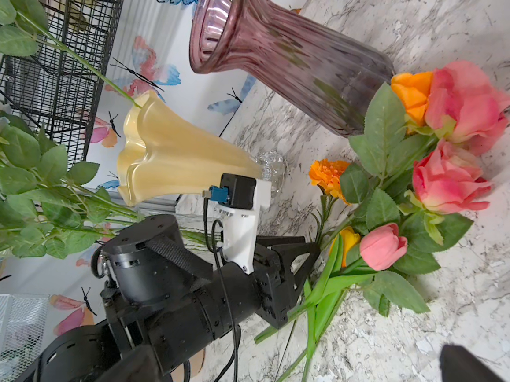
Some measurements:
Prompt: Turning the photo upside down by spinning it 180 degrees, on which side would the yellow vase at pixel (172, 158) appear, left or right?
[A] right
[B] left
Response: [A]

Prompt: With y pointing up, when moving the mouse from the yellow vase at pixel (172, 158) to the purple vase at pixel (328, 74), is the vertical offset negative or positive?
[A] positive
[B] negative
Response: [A]

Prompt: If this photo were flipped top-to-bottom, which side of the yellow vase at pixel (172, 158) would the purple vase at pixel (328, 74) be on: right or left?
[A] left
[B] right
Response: [B]

